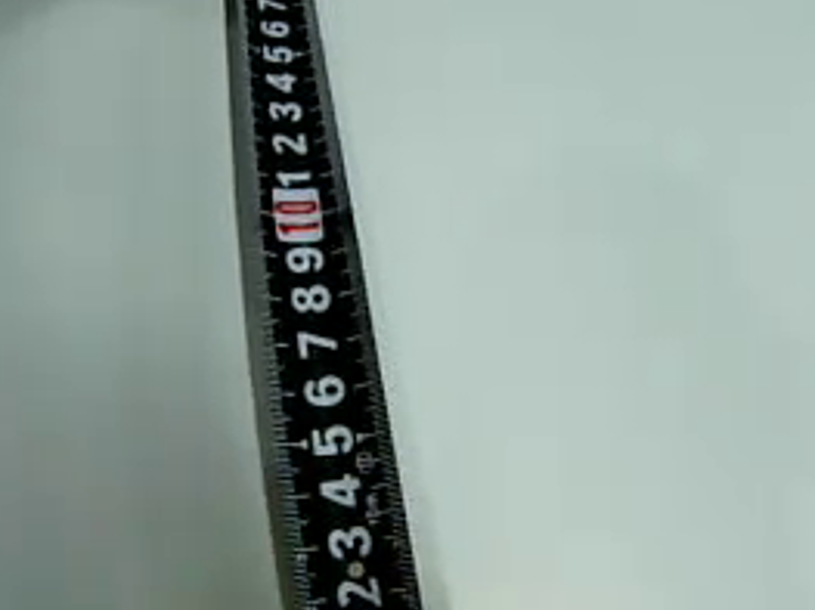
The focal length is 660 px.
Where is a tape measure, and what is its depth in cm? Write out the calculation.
Position in the image: (323, 419)
Edge pixels: (249, 301), (365, 281)
Apparent span = sqrt((365 - 249)^2 + (301 - 281)^2) = 118 px
Real span: about 2.3 cm
Distance from the camera = focal length * real span / apparent span = 660 * 2.3 / 118 = 12.9 cm
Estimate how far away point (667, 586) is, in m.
0.13
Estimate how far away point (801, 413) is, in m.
0.14
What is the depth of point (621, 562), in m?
0.13
